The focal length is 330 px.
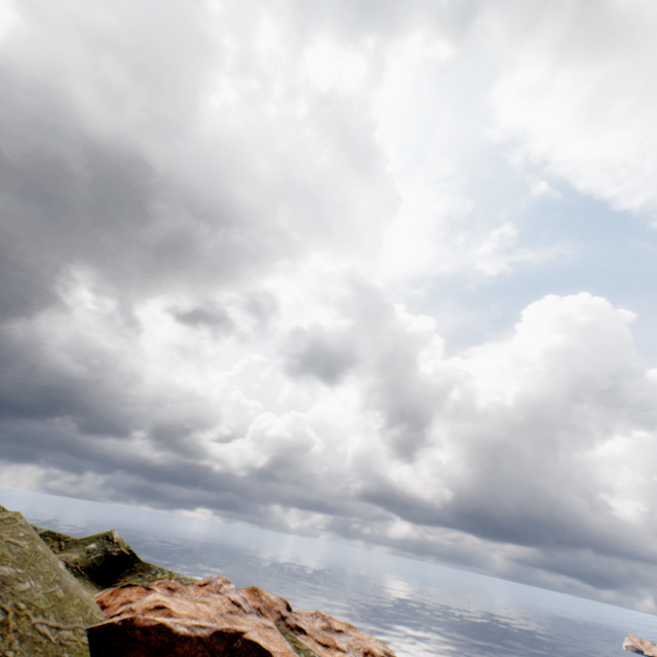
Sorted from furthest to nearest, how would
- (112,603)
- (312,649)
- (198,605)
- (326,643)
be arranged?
(326,643) → (312,649) → (198,605) → (112,603)

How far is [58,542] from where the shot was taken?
3853cm

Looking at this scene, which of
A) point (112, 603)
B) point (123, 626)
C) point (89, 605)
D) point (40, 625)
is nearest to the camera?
point (40, 625)

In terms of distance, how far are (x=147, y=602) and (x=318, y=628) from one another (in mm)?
24451

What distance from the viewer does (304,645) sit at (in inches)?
1330

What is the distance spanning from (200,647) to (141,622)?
4078 millimetres

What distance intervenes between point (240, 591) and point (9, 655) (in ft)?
69.9

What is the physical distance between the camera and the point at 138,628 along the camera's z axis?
20.5 metres

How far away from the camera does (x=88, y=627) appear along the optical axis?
20266mm

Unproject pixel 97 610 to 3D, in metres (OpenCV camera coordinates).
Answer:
(-15.73, 19.15, 22.33)

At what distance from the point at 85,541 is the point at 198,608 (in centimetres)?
2098

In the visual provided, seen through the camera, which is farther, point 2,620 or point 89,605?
point 89,605

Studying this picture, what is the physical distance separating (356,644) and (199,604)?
76.4 feet

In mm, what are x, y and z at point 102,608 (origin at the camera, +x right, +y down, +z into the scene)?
(-16505, 20398, 23953)

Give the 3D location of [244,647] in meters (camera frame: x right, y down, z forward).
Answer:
(-5.35, 20.38, 21.00)

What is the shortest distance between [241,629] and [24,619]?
12271 millimetres

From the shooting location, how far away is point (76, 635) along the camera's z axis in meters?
19.2

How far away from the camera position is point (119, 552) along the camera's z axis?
3775cm

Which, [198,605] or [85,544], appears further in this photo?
[85,544]

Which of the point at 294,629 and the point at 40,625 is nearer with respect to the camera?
the point at 40,625

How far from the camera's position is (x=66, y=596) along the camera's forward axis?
2061 cm

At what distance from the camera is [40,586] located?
773 inches

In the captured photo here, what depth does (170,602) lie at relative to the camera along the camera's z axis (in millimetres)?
25000
